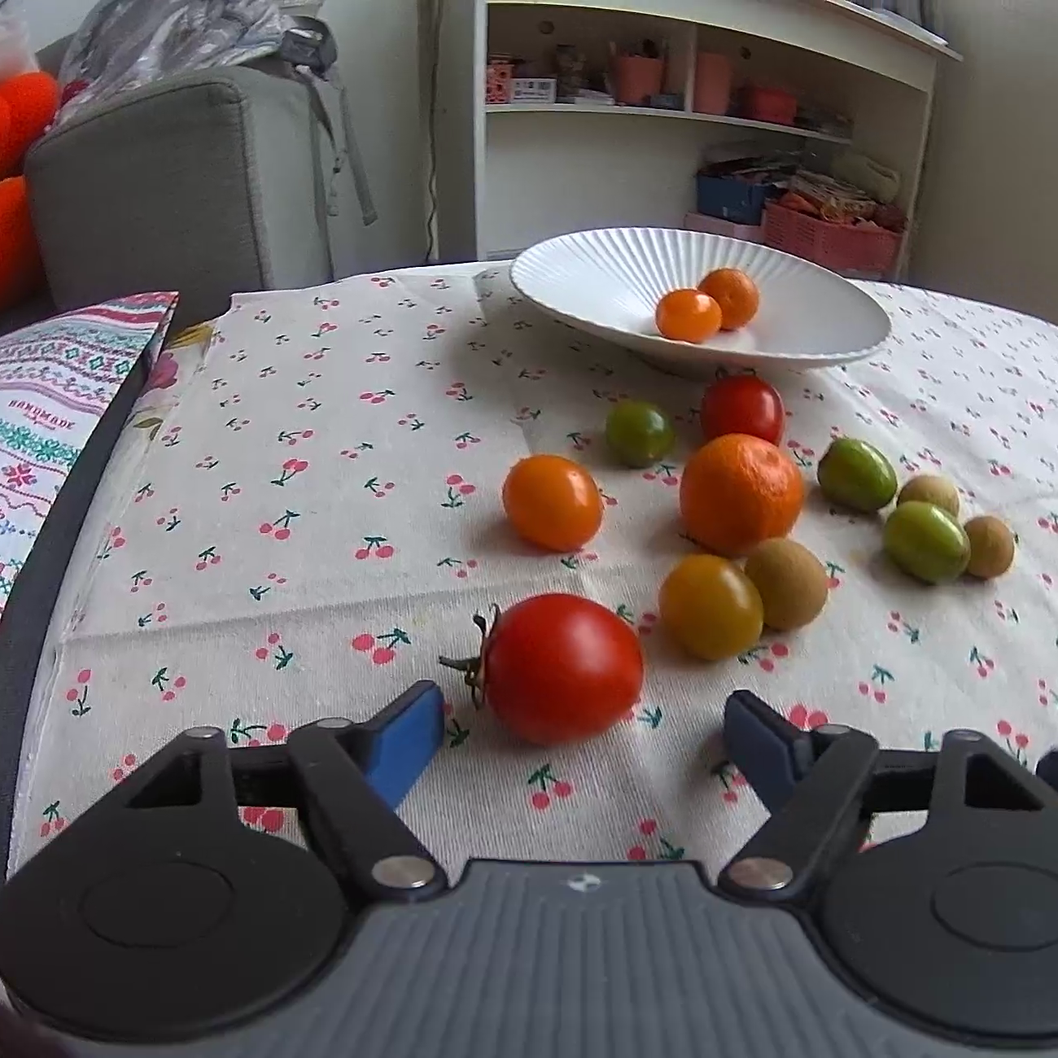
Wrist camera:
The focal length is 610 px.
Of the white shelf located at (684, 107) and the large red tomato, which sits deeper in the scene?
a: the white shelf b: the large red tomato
a
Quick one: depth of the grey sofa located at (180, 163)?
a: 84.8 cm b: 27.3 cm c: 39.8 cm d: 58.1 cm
b
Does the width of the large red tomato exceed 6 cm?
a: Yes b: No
b
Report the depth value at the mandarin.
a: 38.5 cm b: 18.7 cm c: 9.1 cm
b
